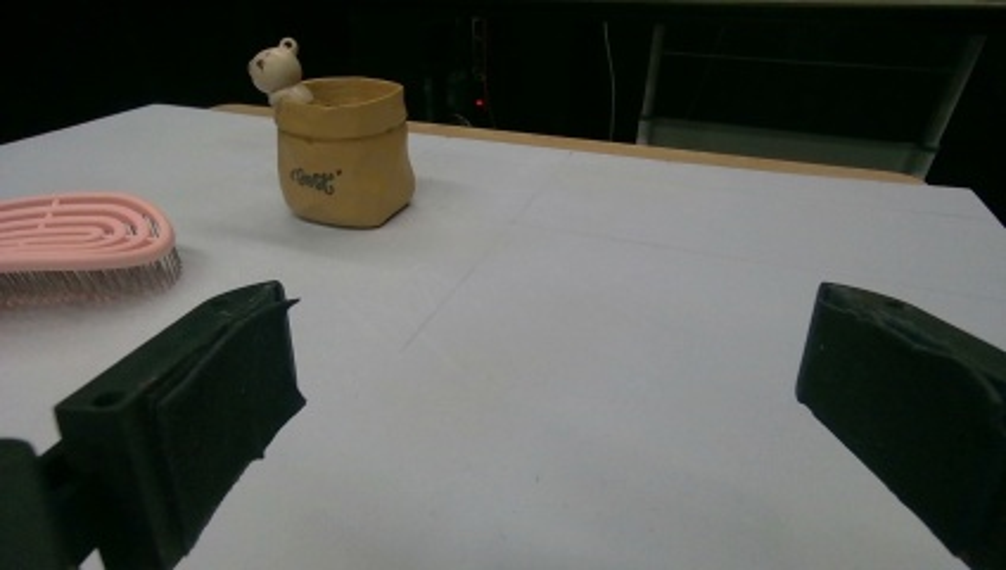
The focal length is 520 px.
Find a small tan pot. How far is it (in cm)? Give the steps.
Location: (347, 179)
Opposite edges: (278, 155), (405, 149)
Apparent span = sqrt((405 - 278)^2 + (155 - 149)^2) = 127 px
Real span ≈ 7.7 cm
Distance = focal length * real span / apparent span = 520 * 7.7 / 127 = 31.5 cm
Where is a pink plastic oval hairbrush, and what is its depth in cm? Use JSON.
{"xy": [86, 241], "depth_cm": 25.0}
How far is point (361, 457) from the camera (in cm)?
17.8
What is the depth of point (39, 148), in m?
0.462
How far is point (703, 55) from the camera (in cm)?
153.8
